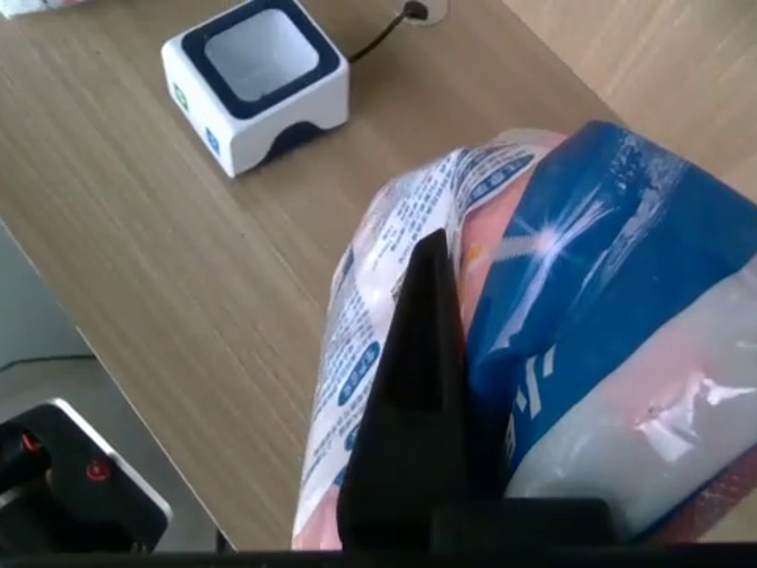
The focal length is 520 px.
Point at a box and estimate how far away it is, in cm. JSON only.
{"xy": [254, 65], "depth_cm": 37.2}
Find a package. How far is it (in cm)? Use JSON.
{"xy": [667, 324], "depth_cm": 6.5}
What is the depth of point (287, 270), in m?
0.386
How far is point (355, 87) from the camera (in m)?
0.458
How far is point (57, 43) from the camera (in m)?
0.411
